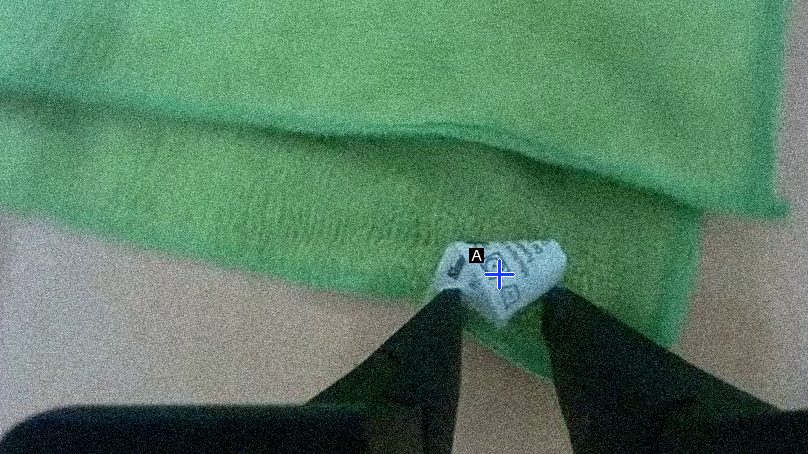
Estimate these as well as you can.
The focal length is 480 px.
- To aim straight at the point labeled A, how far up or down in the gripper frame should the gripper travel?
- Go 12 millimetres up.
